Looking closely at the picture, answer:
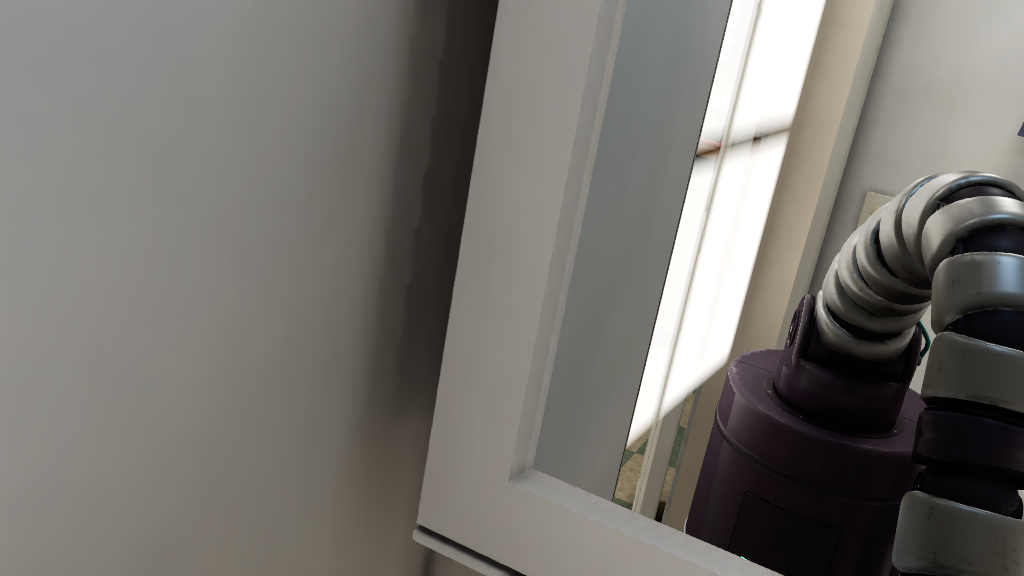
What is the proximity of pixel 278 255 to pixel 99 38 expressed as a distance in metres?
0.126

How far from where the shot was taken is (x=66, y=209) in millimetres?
292

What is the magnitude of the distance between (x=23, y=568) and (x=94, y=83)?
163 millimetres

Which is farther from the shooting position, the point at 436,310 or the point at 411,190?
the point at 436,310

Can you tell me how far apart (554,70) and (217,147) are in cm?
12.8

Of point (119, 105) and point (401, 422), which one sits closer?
point (119, 105)

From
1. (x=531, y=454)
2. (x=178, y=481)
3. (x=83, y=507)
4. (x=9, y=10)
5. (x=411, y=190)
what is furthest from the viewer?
(x=411, y=190)

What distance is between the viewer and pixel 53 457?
317mm

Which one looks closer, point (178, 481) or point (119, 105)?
point (119, 105)

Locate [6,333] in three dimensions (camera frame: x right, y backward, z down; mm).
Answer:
(-150, -286, 14)

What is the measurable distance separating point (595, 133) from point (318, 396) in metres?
0.183

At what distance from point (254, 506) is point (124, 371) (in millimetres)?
120

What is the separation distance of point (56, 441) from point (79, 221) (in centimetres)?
7.5

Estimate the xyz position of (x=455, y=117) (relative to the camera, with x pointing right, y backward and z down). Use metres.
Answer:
(-0.028, -0.483, -0.086)

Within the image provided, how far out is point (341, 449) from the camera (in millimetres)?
484

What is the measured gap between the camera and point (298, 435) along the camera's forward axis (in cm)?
44.5

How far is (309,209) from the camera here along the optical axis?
1.310 ft

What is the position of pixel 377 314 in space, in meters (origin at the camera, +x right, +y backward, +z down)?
(-0.066, -0.474, 0.013)

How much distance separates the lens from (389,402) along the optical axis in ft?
1.686

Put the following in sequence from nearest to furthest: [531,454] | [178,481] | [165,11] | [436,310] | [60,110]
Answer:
[60,110], [165,11], [178,481], [531,454], [436,310]

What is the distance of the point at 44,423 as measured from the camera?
1.016 feet

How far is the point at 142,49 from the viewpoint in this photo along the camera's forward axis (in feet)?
0.979

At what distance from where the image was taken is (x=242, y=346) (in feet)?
1.272
